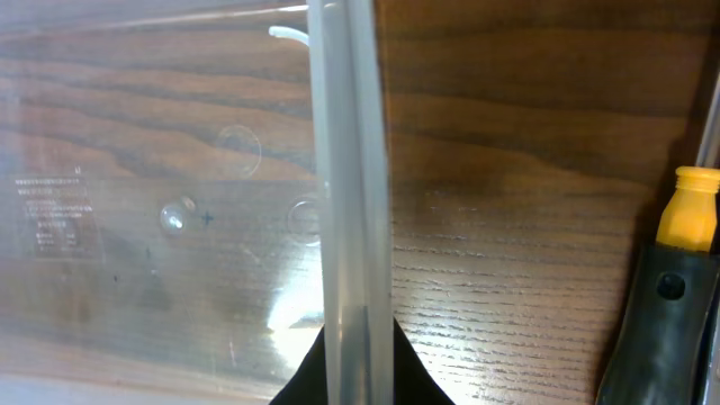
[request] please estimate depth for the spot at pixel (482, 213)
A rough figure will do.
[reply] 13 centimetres.
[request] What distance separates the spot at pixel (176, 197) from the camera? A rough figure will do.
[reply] 16 centimetres.
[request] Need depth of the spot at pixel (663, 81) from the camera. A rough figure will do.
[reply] The depth is 11 centimetres.
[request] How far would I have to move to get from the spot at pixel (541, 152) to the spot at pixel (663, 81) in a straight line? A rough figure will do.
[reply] Best guess: 4 centimetres.
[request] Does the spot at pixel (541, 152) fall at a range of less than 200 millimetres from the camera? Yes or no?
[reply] yes
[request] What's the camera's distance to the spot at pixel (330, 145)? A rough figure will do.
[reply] 14 centimetres.
